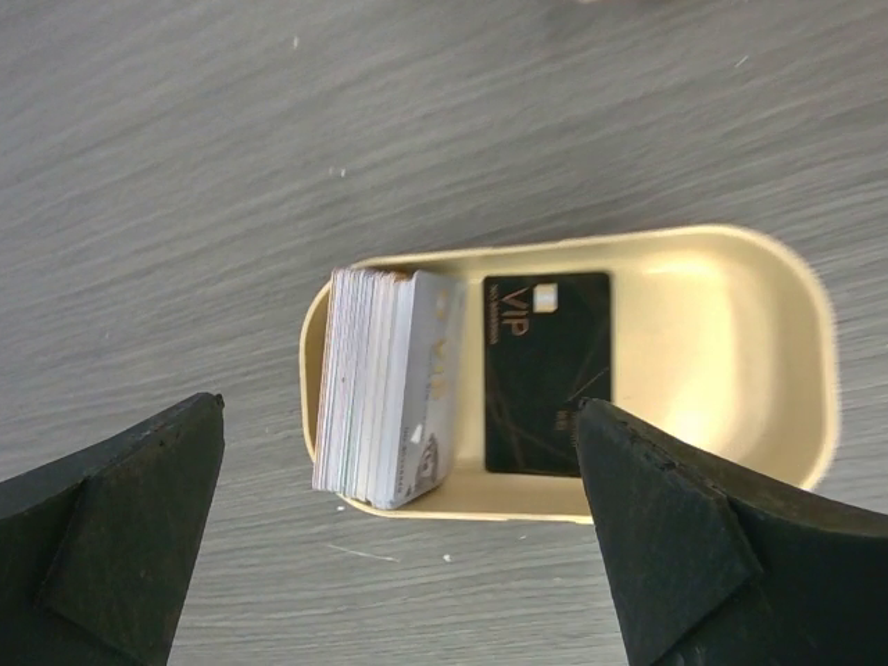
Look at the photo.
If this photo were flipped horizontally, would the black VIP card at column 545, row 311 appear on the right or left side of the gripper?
left
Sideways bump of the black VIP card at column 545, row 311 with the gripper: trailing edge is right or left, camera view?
left
